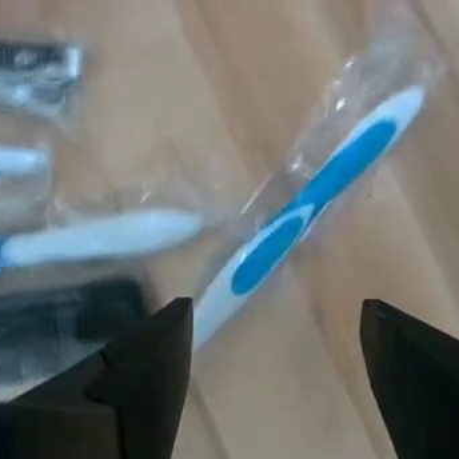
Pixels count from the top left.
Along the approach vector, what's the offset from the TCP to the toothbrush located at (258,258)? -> 29 millimeters.
